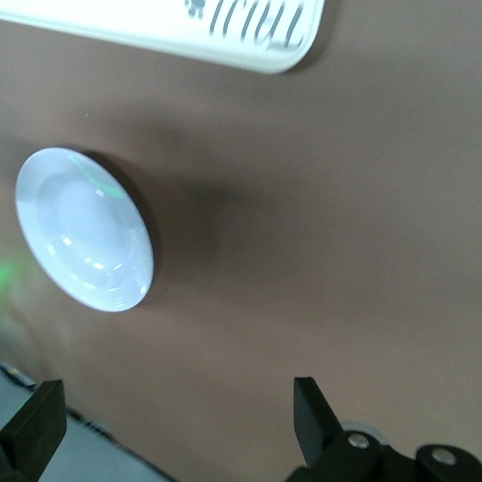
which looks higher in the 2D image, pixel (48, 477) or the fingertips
The fingertips.
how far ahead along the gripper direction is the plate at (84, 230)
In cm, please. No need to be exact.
35 centimetres.
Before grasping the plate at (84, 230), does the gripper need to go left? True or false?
True.
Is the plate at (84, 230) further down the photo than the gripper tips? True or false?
False.
